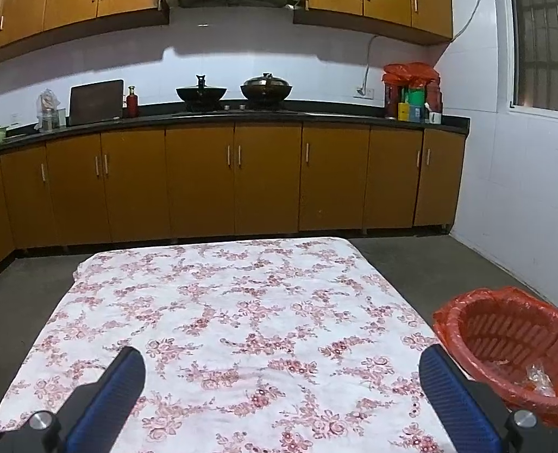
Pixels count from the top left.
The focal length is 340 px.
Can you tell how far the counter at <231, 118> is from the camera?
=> 173 cm
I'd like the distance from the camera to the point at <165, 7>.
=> 174 cm
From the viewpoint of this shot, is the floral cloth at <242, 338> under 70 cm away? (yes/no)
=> Yes
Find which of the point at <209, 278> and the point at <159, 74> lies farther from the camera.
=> The point at <159, 74>
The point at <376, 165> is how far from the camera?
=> 196 cm
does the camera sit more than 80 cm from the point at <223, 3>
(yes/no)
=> Yes
